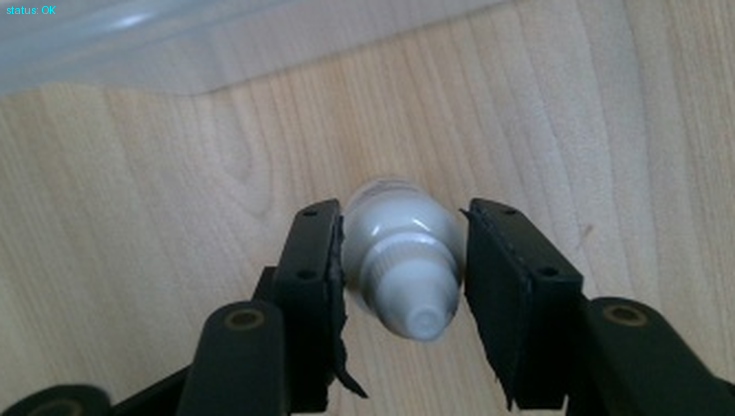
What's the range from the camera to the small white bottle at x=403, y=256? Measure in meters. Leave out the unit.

0.090

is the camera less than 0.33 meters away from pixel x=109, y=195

yep

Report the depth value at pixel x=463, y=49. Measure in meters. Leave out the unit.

0.149

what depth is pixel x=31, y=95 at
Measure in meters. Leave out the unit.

0.148

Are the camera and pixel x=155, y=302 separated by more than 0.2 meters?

nope

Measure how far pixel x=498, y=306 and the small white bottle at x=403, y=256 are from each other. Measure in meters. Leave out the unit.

0.019

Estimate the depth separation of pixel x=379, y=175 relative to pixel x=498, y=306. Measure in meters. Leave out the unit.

0.074

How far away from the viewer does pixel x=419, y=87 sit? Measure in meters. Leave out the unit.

0.151

